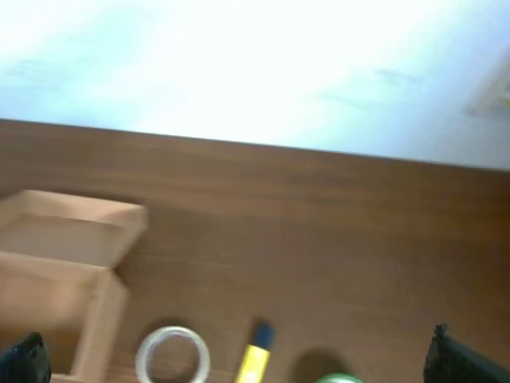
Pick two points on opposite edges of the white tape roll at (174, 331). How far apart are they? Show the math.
Actual size ≈ 9.9 cm
Edges: (136, 362), (210, 362)
Size in the image = 210 − 136 = 74 px
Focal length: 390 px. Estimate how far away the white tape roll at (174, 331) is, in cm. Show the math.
Depth = focal length × actual size ÷ size in the image = 390 × 9.9 ÷ 74 = 52.2 cm
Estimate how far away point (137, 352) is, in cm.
54.0
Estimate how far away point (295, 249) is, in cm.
62.0
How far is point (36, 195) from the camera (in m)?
0.622
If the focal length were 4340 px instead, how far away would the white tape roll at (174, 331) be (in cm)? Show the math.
Depth = focal length × actual size ÷ size in the image = 4340 × 9.9 ÷ 74 = 580.6 cm
